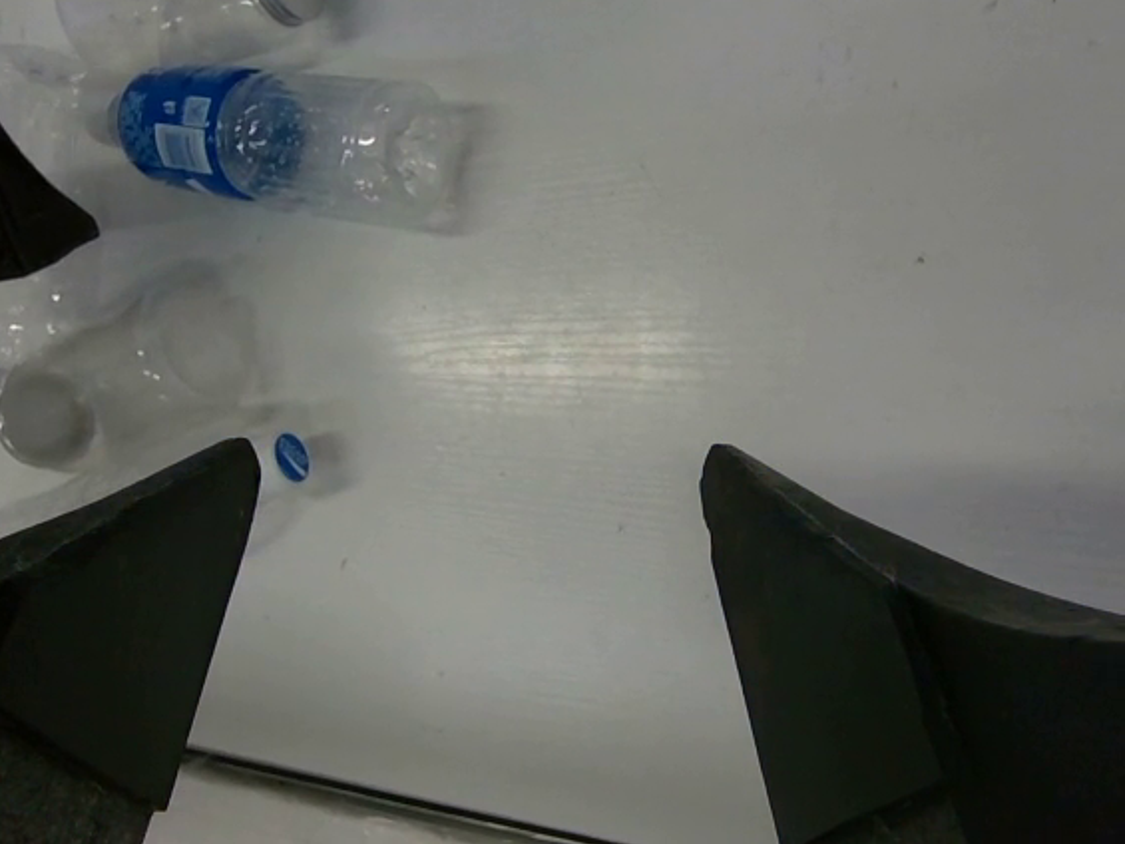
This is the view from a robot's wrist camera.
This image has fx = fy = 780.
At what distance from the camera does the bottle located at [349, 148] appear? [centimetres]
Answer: 35.2 centimetres
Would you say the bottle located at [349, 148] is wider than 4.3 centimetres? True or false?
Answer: true
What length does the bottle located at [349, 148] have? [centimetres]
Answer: 18.0 centimetres
